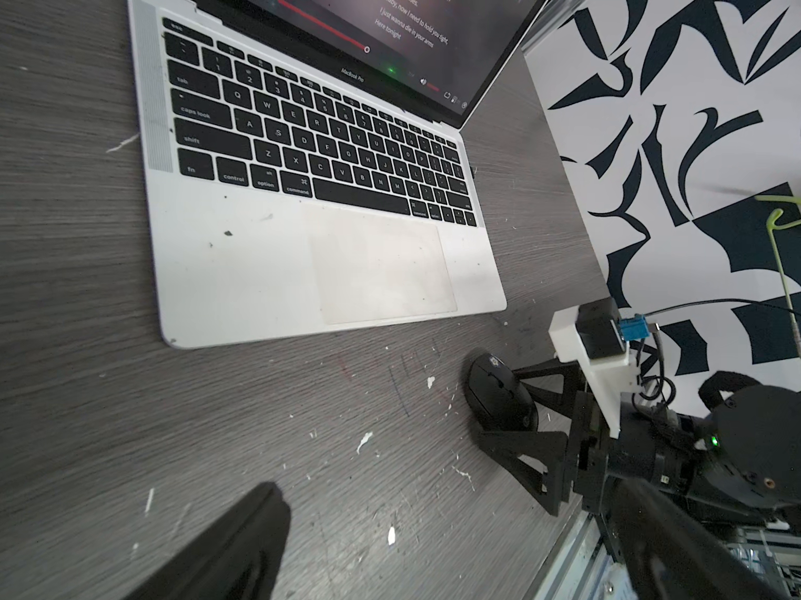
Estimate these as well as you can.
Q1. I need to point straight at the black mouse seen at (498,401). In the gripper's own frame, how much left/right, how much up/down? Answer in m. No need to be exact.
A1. Right: 0.05m and down: 0.13m.

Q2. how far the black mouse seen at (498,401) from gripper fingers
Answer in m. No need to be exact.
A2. 0.23m.

